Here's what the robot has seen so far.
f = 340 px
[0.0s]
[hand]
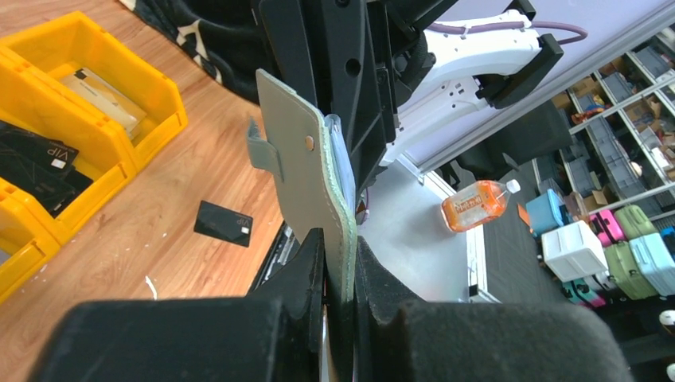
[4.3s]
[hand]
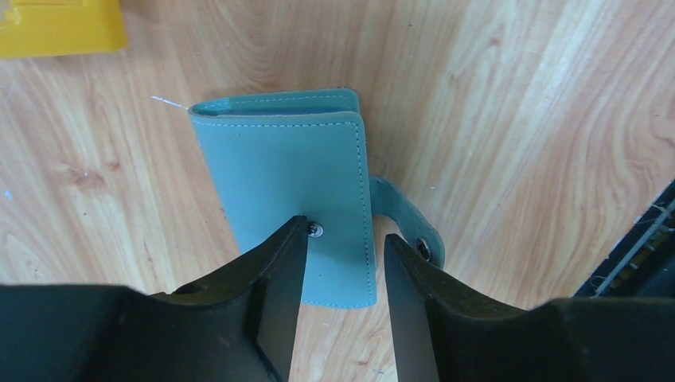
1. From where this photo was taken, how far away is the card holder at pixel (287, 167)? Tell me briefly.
Depth: 0.14 m.
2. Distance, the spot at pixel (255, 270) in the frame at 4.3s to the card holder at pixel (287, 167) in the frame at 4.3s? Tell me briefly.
Straight line: 0.05 m.
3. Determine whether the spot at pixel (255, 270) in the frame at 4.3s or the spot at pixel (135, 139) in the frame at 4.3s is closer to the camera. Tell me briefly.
That's the spot at pixel (255, 270) in the frame at 4.3s.
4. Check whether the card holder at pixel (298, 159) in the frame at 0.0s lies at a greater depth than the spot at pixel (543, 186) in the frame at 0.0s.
No.
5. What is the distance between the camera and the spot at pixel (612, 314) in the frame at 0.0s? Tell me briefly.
Roughly 3.47 m from the viewpoint.
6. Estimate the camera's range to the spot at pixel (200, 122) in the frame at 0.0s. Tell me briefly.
Looks like 0.57 m.
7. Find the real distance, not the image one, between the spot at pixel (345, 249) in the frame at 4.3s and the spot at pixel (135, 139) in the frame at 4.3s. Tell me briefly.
Roughly 0.13 m in a straight line.
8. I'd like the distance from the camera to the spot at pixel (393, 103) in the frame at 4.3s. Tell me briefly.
That's 0.14 m.
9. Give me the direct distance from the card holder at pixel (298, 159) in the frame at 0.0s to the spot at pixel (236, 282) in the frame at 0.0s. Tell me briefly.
0.40 m or so.
